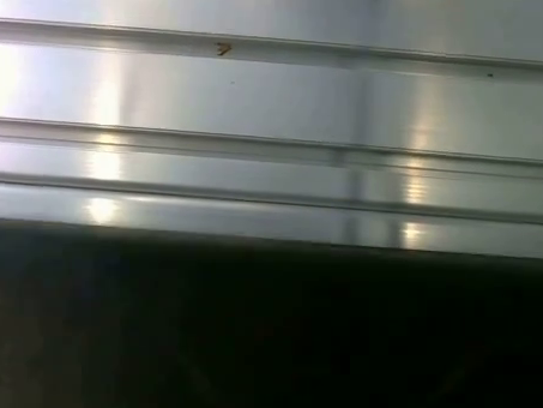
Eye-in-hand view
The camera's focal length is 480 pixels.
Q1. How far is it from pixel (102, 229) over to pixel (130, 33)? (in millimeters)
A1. That's roughly 82mm.

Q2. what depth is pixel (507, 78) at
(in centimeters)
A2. That's 20.7cm.

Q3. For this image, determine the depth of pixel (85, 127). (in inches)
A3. Around 7.7in.

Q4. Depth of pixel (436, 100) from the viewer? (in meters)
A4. About 0.205m from the camera.

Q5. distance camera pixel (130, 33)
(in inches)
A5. It's roughly 7.7in from the lens.

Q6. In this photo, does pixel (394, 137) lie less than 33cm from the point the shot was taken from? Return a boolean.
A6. true

